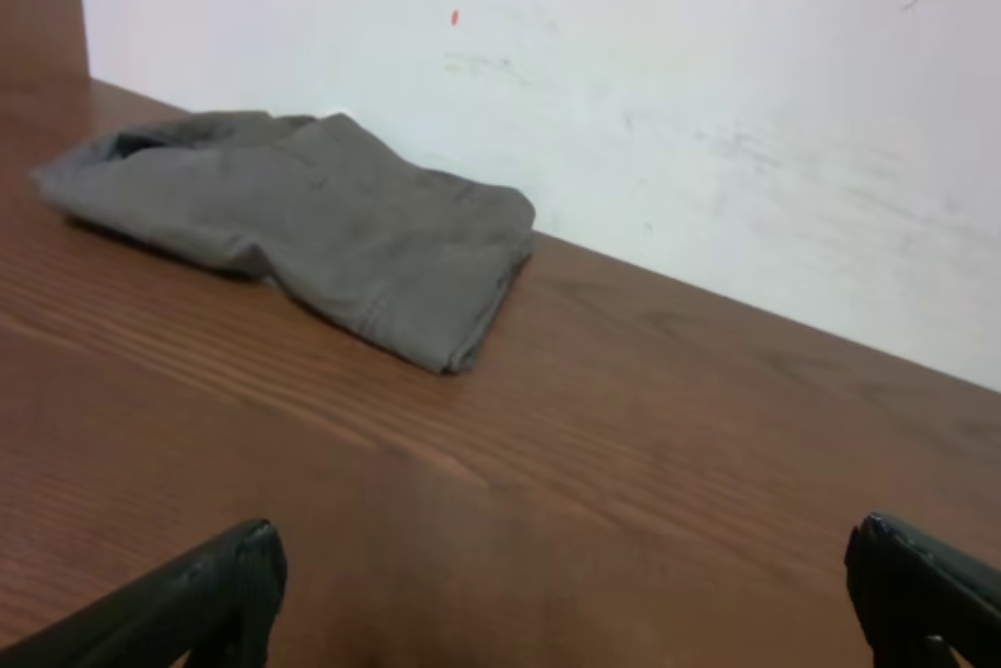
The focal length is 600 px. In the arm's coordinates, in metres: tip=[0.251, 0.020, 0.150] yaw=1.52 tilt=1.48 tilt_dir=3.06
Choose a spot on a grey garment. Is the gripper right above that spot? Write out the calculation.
Grey garment: at (280, 197)
Going straight down, the gripper lands: below the picture
Gap right in the picture ≈ -0.173 m
Gap up in the picture ≈ 0.351 m
Picture right, in the arm's axes = (cos(yaw), sin(yaw)) = (cos(1.52), sin(1.52)) = (0.051, 0.999)
Picture up, in the arm's axes = (-sin(yaw), cos(yaw)) = (-0.999, 0.051)
Move = gap right * picture right + gap up * picture up = -0.173 * (0.051, 0.999) + 0.351 * (-0.999, 0.051) = (-0.359, -0.155) m
Target = tip + move = (0.251, 0.020) + (-0.359, -0.155) = (-0.108, -0.135) m
Length of the move = sqrt((-0.359)^2 + (-0.155)^2) = 0.391 m
Lined up (within 0.02 m)? 0.391 >= 0.02, so no
